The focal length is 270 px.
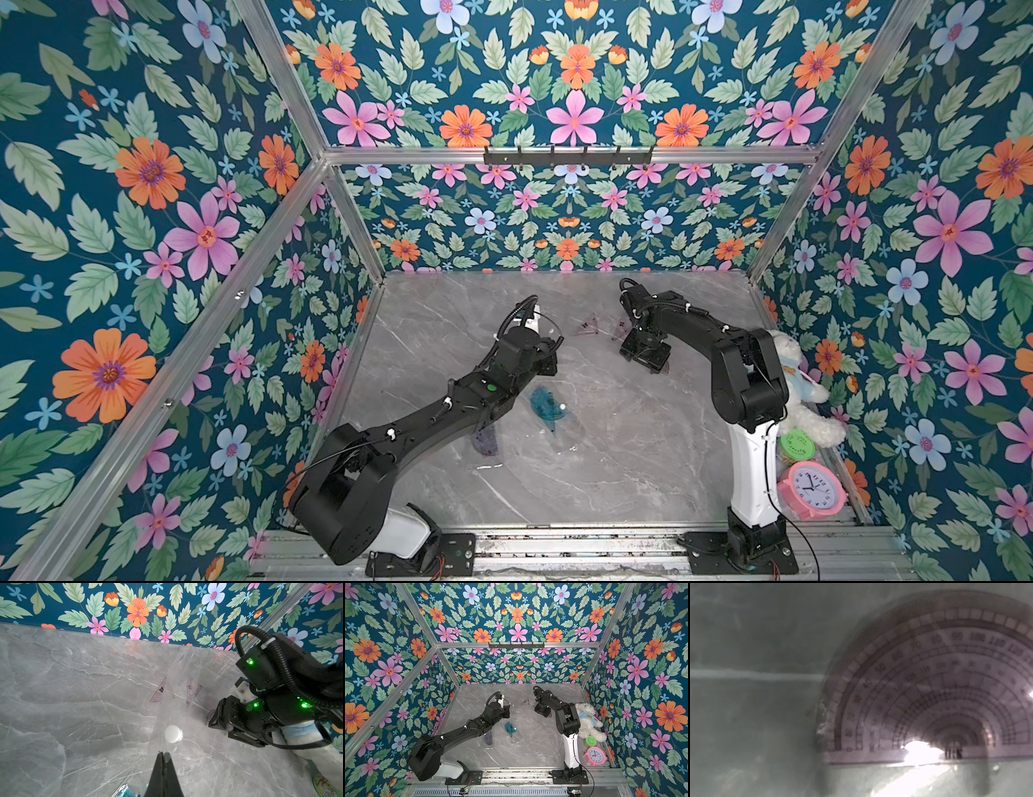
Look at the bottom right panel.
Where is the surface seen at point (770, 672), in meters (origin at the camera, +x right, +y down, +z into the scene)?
(-0.029, -0.006, 0.094)

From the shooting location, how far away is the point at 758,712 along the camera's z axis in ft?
0.330

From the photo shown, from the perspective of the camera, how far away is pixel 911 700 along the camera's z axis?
3.57 inches

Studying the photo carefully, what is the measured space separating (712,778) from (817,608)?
0.076 m

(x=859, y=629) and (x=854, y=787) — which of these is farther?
(x=854, y=787)

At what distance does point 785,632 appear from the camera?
8.9 centimetres

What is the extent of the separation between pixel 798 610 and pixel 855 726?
1.62 inches

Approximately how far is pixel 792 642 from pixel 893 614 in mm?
34

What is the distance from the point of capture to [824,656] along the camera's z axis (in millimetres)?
90

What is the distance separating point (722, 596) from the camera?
0.087m

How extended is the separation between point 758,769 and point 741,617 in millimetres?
54

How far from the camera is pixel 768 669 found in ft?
0.308

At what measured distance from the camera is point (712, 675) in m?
0.098

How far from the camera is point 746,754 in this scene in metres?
0.108

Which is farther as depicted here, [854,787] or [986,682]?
[854,787]

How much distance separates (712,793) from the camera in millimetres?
117

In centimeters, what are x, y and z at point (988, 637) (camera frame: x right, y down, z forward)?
(4.1, -1.6, 7.9)

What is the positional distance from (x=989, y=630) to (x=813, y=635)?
0.185 feet

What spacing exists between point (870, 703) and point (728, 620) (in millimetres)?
52

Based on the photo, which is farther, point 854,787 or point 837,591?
point 854,787

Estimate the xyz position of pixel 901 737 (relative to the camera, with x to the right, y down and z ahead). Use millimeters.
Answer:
(15, 16, 97)
